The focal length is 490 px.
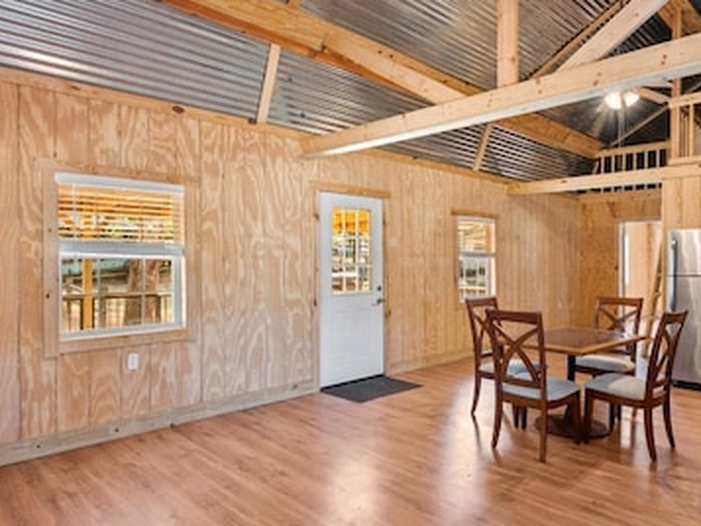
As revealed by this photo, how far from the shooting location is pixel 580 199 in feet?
27.9

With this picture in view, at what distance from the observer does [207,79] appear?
4177mm

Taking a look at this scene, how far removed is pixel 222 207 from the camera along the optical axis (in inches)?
179

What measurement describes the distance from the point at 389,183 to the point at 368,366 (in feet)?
7.00

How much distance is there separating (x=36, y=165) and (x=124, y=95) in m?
0.83

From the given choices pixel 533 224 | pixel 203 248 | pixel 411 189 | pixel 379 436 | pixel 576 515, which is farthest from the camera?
pixel 533 224

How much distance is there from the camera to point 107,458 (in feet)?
11.9

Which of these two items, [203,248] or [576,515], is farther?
[203,248]

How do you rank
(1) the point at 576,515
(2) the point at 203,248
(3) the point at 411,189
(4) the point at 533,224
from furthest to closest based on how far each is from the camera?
(4) the point at 533,224 > (3) the point at 411,189 > (2) the point at 203,248 > (1) the point at 576,515

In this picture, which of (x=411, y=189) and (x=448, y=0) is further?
(x=411, y=189)

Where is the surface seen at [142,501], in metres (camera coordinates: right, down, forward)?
(-1.14, 1.34, 2.92)

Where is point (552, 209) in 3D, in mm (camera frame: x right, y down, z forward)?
(3510, -927, 8057)

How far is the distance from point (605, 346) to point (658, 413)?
3.97 feet

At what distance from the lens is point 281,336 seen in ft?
16.0

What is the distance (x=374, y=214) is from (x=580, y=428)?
3.20 meters

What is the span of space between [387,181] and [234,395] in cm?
287

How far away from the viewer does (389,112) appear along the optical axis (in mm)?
5359

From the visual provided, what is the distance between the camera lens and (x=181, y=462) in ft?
11.4

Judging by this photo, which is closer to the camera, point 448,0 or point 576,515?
point 576,515

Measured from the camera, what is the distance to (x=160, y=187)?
4251 mm

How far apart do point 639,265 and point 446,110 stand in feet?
25.6

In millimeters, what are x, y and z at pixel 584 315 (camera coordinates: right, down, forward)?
(4311, 948, 8493)

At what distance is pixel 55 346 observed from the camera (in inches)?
149
